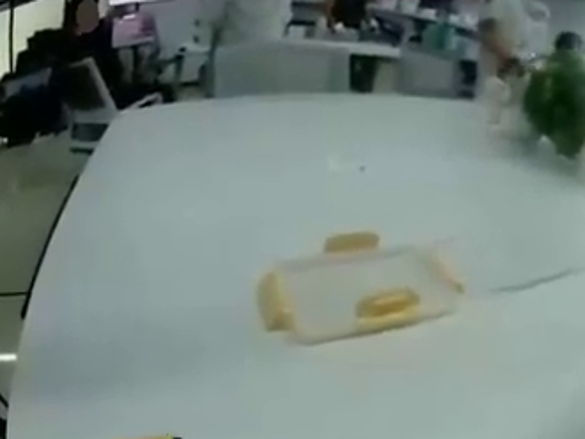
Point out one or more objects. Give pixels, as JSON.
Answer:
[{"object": "clear plastic food container", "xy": [355, 296]}]

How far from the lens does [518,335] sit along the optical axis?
30.7cm

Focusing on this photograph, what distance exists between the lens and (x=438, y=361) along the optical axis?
0.945 ft

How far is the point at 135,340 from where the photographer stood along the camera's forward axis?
12.46 inches

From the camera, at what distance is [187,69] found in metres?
3.552

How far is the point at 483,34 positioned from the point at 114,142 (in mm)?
1544

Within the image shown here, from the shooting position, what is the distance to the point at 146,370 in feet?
0.948

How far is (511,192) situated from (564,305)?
1.006 ft

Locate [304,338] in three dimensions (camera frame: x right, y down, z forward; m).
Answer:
(0.007, 0.104, 0.319)

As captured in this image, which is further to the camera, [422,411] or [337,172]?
[337,172]

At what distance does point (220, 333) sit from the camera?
0.325 metres

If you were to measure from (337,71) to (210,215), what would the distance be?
87.0 cm

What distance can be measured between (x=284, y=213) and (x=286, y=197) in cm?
4.6

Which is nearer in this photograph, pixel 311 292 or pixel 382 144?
pixel 311 292

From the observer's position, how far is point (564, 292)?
0.357 m

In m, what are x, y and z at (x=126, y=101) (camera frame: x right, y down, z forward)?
(-0.958, -0.653, 1.883)

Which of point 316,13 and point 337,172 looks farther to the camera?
point 316,13

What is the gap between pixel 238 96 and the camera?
3.646 ft
